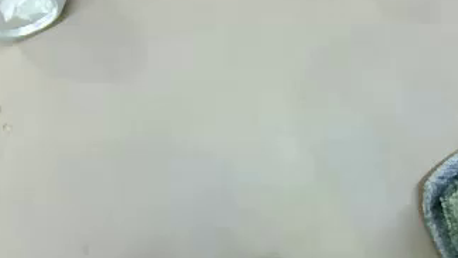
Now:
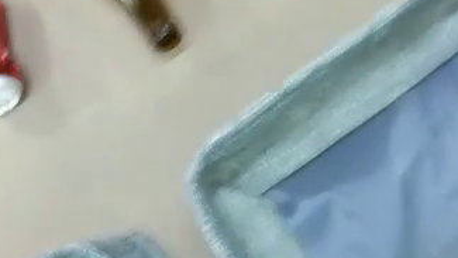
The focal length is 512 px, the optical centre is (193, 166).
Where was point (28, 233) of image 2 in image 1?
[68, 250]
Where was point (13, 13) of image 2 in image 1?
out of view
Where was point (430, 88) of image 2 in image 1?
out of view
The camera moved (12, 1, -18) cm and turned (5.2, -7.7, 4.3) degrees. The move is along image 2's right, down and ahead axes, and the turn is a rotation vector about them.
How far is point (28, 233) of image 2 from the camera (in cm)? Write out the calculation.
In image 1: (68, 250)
Lens distortion: too large to triangulate
Depth ≈ 43.4 cm
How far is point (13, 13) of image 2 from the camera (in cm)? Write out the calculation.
In image 1: out of view, so can't triangulate
Depth ≈ 48.3 cm
